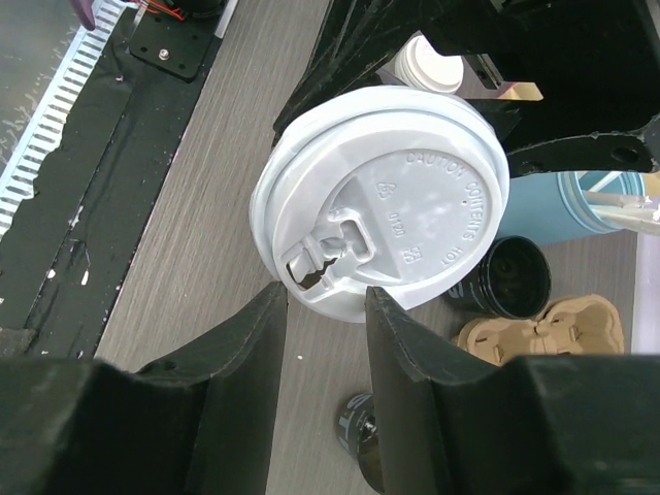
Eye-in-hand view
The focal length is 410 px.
Tell me how far into the scene the lid @ [378, 193] sits, measured from the camera. Measure in millimetres. A rough figure will do.
=> 130 mm
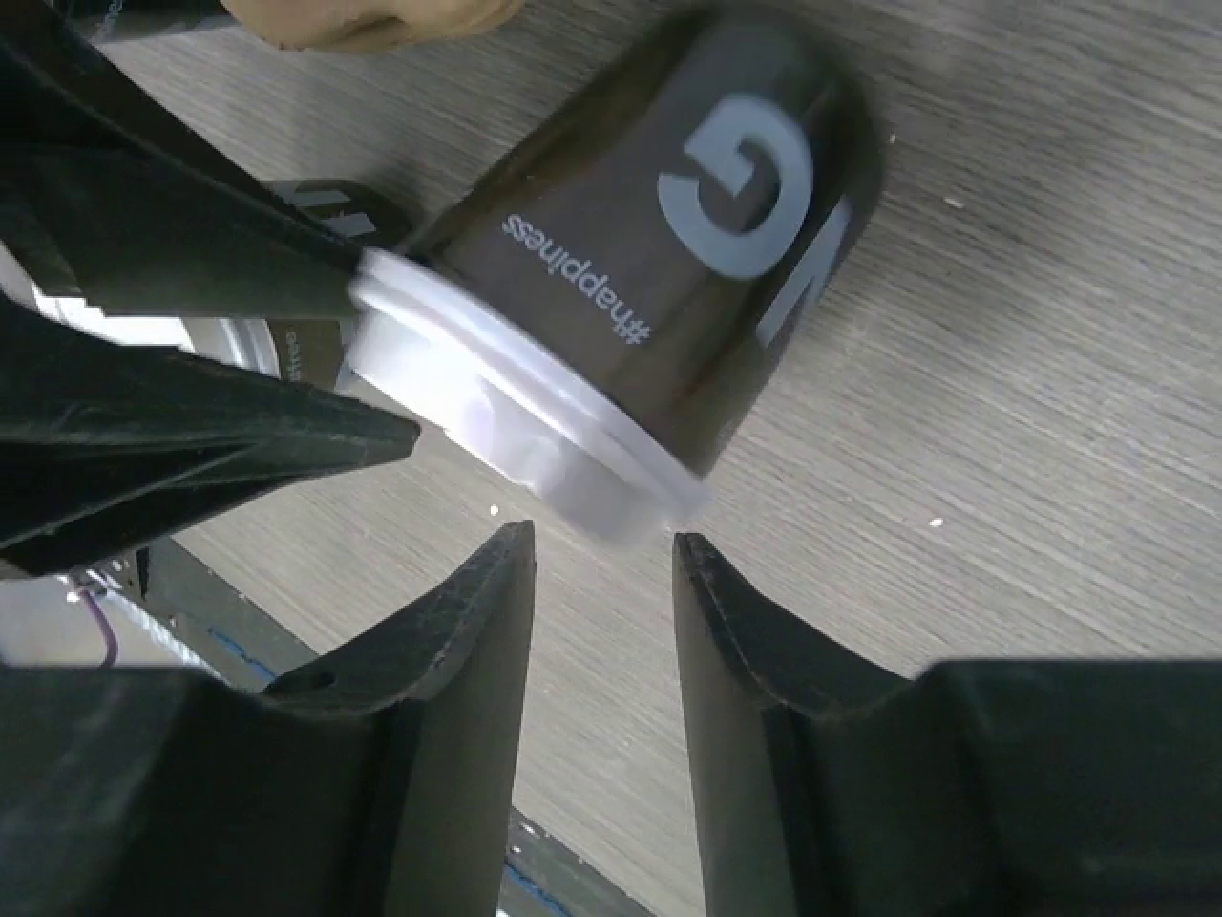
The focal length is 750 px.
Tell me how far into the scene the white lid @ [430, 344] sits, measured from the camera. Measure in millimetres. A rough figure will do.
=> 129 mm
